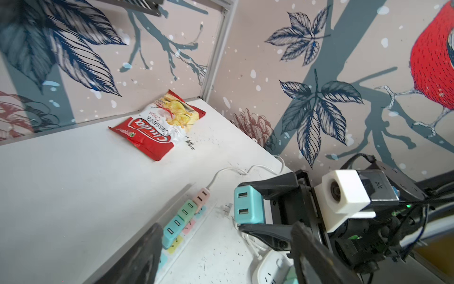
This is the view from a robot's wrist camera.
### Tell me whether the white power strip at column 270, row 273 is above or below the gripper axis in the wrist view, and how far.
30.9cm down

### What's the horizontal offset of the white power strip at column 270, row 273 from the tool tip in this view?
9.8cm right

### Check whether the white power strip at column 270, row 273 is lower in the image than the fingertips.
yes

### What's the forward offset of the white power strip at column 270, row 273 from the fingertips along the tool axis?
about 12.2cm

